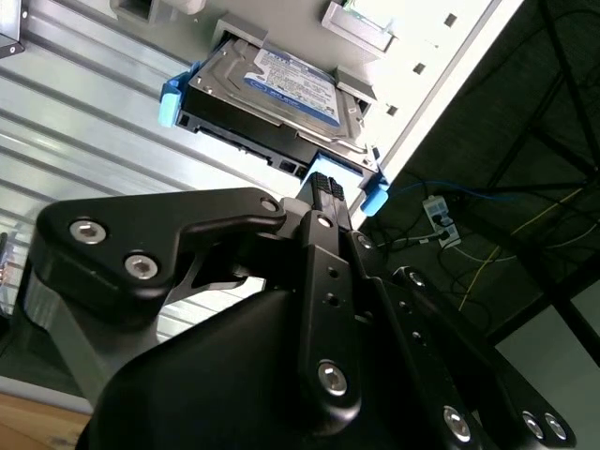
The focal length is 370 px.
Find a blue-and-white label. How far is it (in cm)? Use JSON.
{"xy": [298, 84], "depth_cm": 23.3}
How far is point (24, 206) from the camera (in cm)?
39.1
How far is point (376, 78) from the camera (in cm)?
30.2
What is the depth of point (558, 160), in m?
1.202
